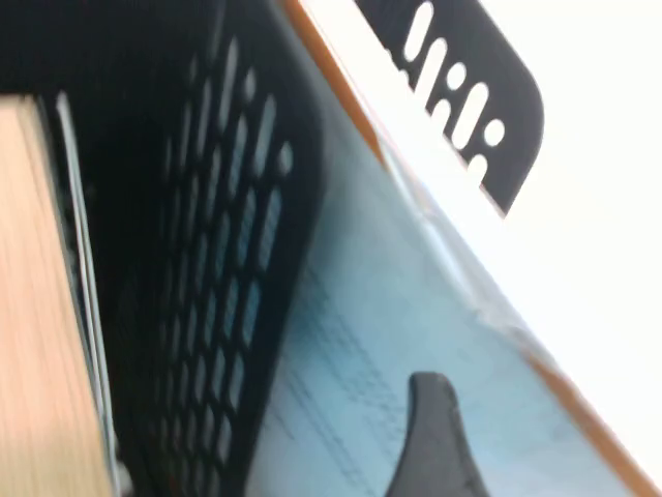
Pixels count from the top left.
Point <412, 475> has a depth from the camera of 3.0 inches.
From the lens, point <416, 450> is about 3.2 inches away.
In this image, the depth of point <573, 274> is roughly 26.4 inches.
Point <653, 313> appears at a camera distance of 27.4 inches.
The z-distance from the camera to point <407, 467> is 3.1 inches.
